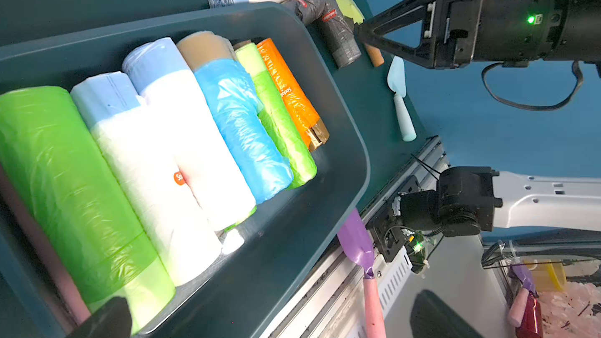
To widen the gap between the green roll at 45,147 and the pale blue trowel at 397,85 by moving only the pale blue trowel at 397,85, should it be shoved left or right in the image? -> Right
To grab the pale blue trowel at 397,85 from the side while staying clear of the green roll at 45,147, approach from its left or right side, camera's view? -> Right
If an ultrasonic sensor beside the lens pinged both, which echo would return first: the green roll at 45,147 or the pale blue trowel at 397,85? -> The green roll
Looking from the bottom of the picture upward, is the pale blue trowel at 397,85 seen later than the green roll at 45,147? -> Yes
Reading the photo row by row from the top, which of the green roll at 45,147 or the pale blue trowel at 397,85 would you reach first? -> The pale blue trowel
